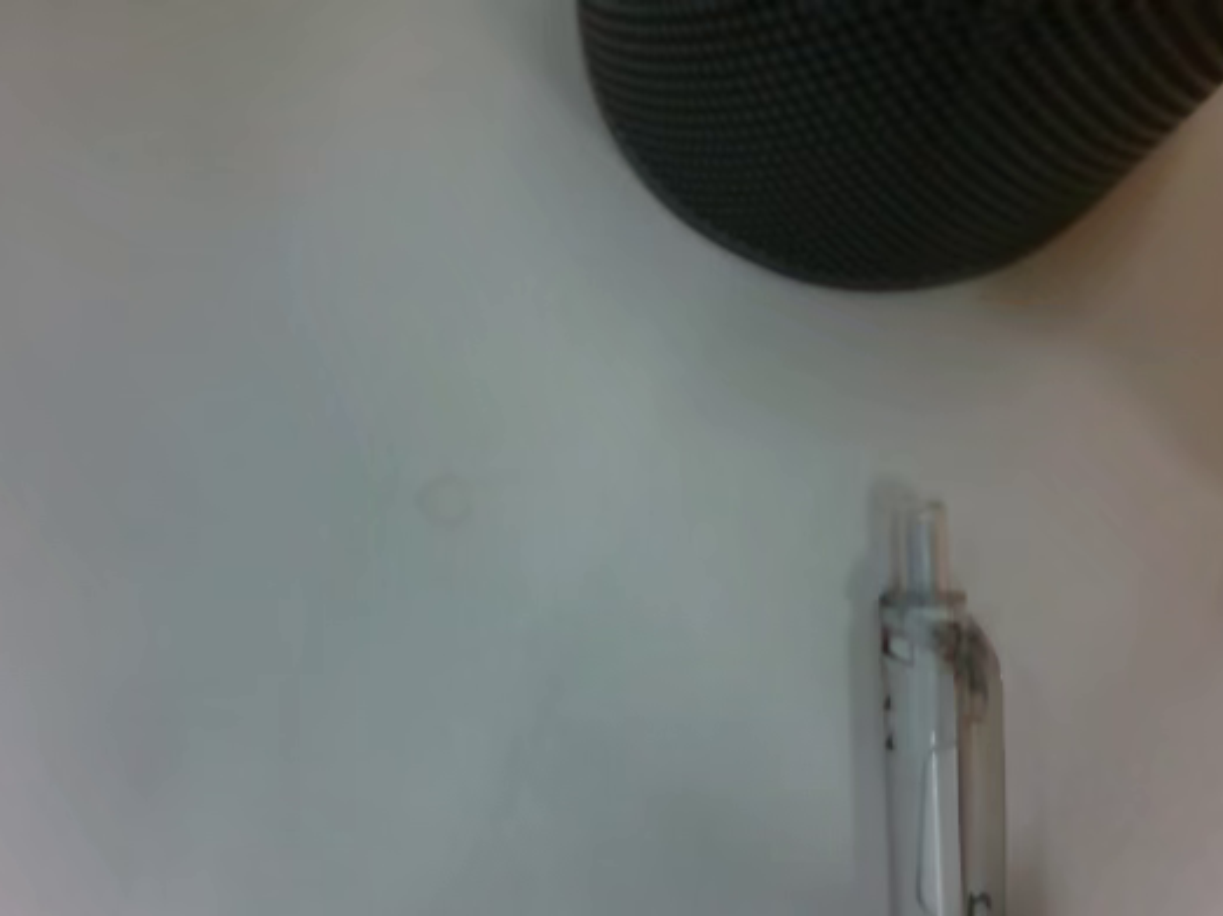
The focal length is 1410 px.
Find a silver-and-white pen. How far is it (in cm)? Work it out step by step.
Pixel: (935, 800)
Opposite edges: (886, 810), (1004, 806)
Size in the image = √((1004 - 886)² + (810 - 806)²) = 118 px
True size ≈ 1.5 cm
Distance = focal length · true size / size in the image = 1410 · 1.5 / 118 = 17.9 cm
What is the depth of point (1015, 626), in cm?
18.2
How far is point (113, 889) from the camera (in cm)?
18.6
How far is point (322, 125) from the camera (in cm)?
19.0
